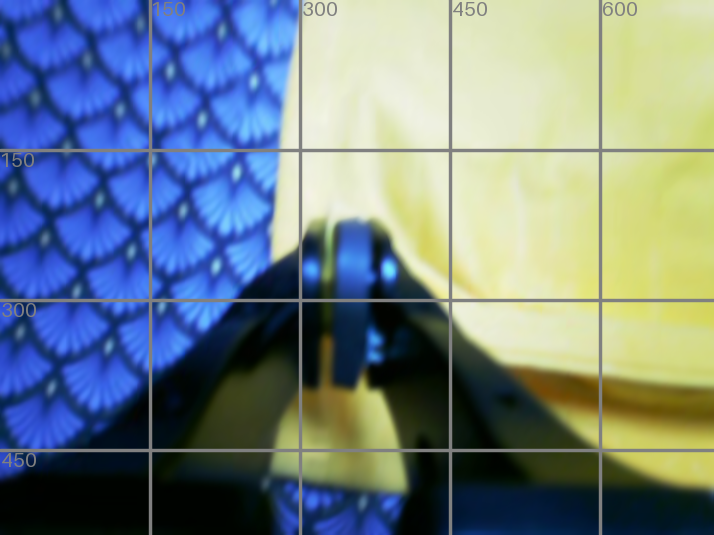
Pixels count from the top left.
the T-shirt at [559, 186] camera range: 167 mm
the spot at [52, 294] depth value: 163 mm
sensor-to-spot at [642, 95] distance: 173 mm
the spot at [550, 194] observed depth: 167 mm
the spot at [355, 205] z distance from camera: 165 mm
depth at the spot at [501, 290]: 162 mm
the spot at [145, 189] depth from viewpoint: 167 mm
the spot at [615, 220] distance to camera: 166 mm
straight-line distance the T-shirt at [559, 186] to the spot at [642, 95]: 54 mm
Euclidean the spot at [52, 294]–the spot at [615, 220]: 233 mm
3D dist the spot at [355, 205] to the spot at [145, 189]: 89 mm
